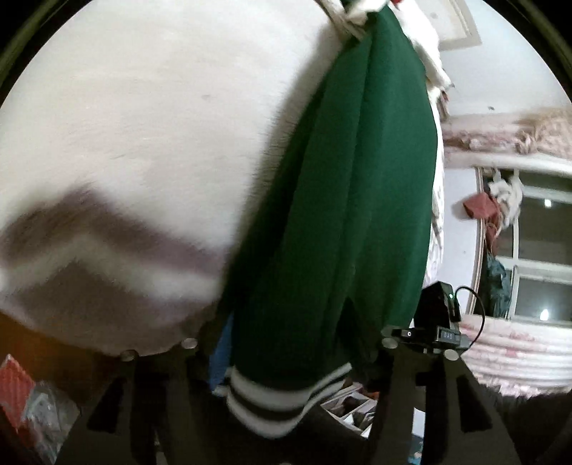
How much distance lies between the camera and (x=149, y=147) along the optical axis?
3.30 inches

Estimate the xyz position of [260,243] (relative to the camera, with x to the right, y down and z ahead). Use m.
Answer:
(-0.015, 0.001, 0.131)

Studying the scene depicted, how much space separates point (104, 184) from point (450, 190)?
1847 mm

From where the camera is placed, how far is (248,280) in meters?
0.125

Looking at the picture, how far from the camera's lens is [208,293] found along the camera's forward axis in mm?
115

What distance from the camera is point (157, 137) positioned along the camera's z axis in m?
0.086

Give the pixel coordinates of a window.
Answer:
[536, 258]

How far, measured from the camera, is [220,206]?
0.377 feet

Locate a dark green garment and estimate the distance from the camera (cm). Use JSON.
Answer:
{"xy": [340, 200], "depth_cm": 10.2}

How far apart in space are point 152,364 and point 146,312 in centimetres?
3.4

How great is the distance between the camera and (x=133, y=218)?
0.084 metres

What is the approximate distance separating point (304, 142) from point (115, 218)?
0.128 meters

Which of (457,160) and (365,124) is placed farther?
(457,160)

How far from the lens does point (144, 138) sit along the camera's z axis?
0.266 ft

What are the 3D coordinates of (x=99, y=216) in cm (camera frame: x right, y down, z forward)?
(-8.5, -1.2, 7.2)

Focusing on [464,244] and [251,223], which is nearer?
[251,223]

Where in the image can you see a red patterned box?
(14, 390)

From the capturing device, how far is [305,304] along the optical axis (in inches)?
3.75

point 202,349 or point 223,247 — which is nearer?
point 202,349

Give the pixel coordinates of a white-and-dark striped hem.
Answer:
[279,397]

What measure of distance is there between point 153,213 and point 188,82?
0.076 metres
